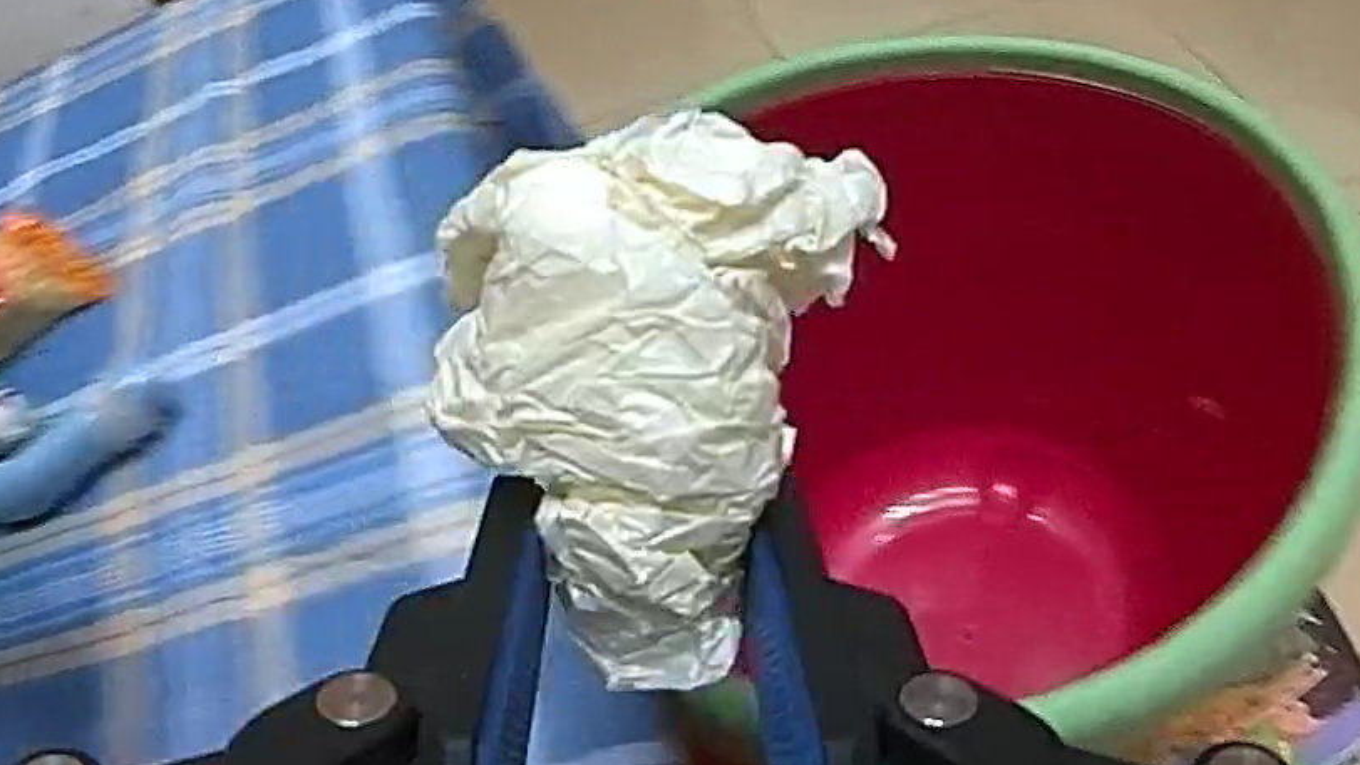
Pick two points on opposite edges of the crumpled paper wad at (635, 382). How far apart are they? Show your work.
Real size ≈ 4.1 cm
Opposite edges: (455, 313), (793, 442)
Apparent size = √((793 − 455)² + (442 − 313)²) = 362 px
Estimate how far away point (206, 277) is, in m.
0.298
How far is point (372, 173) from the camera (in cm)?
31.4
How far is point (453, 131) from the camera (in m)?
0.323
